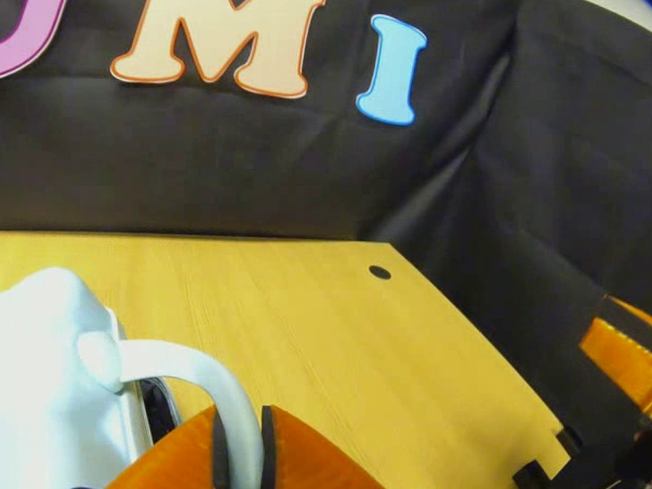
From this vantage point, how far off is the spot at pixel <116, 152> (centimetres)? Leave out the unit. 47.5
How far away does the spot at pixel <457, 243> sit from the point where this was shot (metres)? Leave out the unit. 1.026
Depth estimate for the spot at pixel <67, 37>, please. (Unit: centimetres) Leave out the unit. 30.7
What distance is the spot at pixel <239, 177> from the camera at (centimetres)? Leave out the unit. 63.6
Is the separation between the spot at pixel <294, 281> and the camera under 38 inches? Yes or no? Yes
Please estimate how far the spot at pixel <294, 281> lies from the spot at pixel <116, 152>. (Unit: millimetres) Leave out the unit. 438
